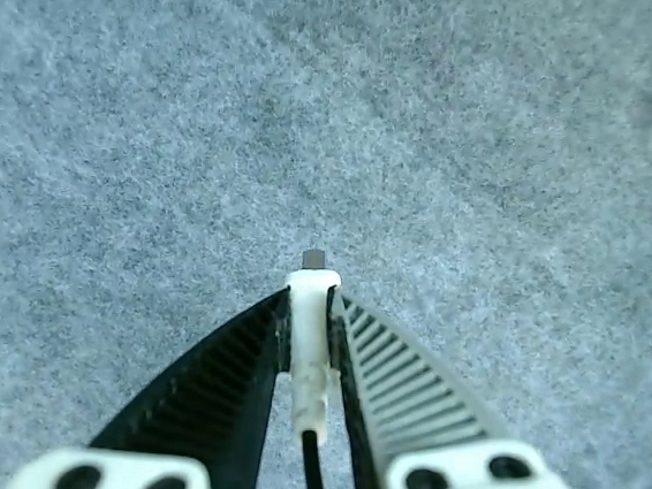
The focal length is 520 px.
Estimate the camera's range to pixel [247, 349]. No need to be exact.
Roughly 11 centimetres.
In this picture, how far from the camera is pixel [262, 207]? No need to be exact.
18 centimetres, roughly.
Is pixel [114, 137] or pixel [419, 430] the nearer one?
Pixel [419, 430] is in front.
